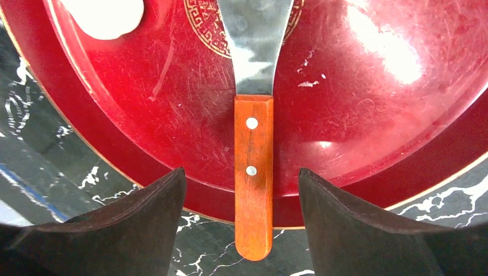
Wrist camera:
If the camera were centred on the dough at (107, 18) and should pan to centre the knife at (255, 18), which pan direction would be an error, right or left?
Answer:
Left.
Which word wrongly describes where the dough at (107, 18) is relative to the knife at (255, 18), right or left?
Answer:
Right.
